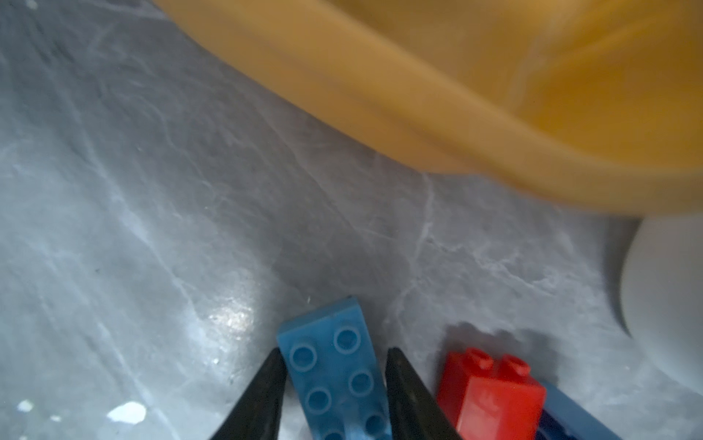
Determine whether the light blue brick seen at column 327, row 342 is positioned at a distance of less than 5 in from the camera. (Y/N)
Y
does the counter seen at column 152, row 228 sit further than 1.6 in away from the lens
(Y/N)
Y
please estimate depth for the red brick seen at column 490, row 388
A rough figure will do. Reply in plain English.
Around 3 in.
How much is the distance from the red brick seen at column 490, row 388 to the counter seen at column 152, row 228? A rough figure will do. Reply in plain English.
Estimated: 5 in.
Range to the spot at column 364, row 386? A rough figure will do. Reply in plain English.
It's about 3 in away.
